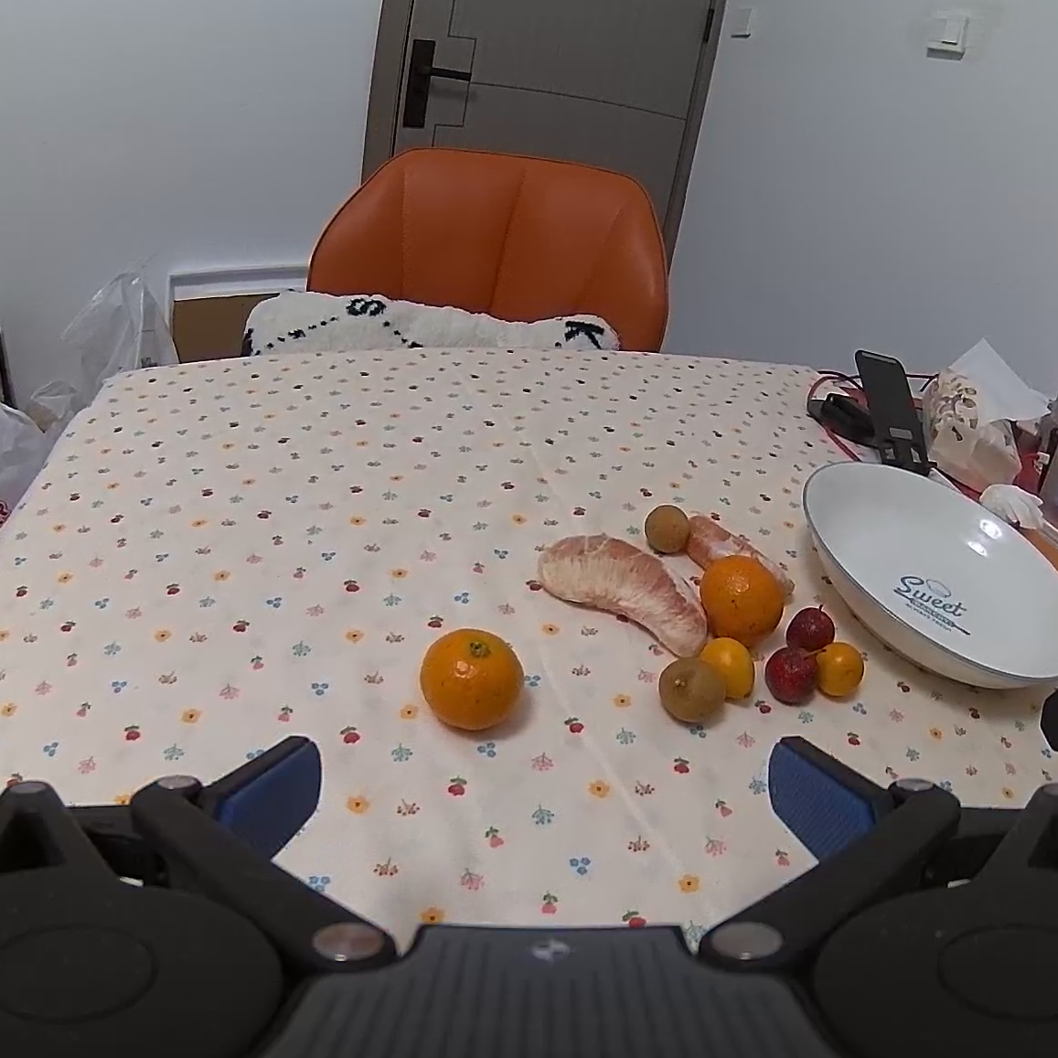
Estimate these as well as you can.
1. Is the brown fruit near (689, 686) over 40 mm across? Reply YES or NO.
NO
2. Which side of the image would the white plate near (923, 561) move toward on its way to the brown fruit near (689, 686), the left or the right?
left
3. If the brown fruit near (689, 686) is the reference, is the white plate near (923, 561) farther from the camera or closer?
farther
